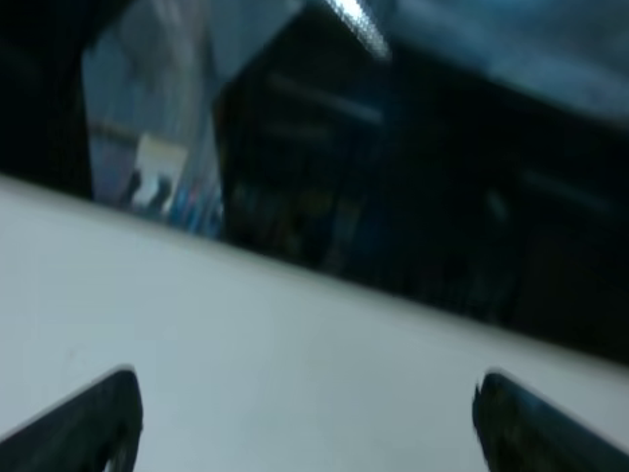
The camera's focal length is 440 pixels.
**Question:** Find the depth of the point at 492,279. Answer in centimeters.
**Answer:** 75.2 centimeters

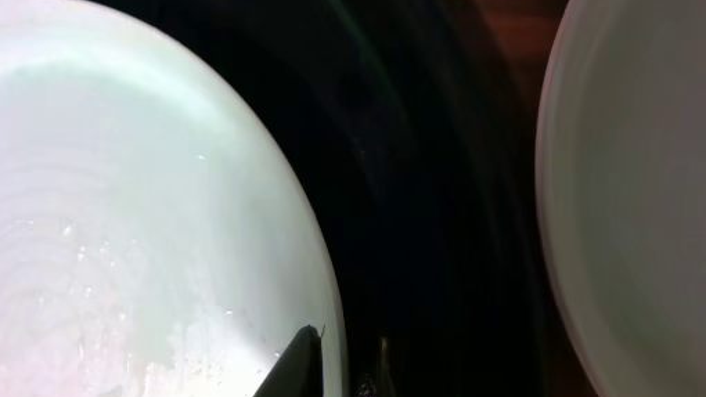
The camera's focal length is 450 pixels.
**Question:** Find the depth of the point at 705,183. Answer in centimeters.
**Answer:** 10.7 centimeters

